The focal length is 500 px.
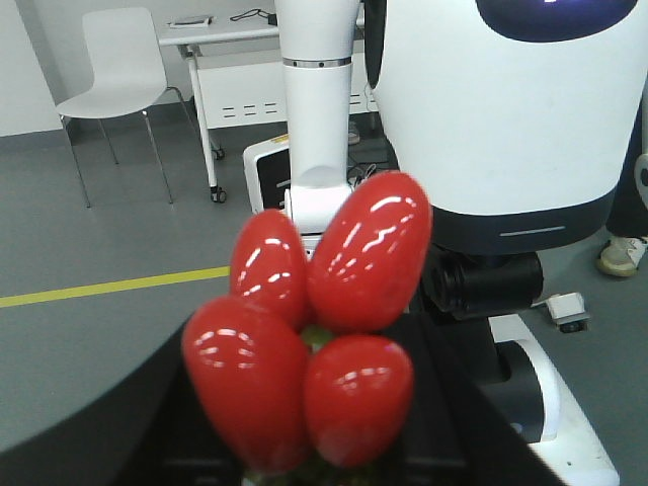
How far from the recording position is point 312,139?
0.608 metres

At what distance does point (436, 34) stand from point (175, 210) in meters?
2.161

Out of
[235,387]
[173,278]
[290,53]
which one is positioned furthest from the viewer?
[173,278]

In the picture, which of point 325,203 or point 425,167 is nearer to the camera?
point 425,167

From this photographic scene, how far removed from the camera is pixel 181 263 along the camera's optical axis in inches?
83.00

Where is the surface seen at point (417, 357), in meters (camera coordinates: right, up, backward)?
(0.020, -0.026, -0.094)

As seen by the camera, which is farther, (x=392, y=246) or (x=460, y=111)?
(x=460, y=111)

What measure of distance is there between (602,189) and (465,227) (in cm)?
16.2

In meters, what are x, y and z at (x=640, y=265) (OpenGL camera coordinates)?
(1.166, -0.161, -1.781)

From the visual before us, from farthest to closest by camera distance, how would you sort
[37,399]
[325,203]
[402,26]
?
[37,399] > [325,203] > [402,26]

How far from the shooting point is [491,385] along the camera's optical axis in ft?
2.968

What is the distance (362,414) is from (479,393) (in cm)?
2.9

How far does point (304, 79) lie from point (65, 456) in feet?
1.810

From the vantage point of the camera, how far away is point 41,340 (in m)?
1.803

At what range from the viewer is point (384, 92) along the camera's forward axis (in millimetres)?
579

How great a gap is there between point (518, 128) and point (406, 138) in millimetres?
120

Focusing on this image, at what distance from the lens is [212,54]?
2694 millimetres

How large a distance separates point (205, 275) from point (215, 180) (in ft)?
2.087

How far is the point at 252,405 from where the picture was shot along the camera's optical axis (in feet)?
0.256

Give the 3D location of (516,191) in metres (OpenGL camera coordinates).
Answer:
(0.232, 0.032, -0.565)

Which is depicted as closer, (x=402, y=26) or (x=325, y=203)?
(x=402, y=26)

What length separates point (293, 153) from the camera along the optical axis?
0.630 meters

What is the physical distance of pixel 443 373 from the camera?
0.301 ft
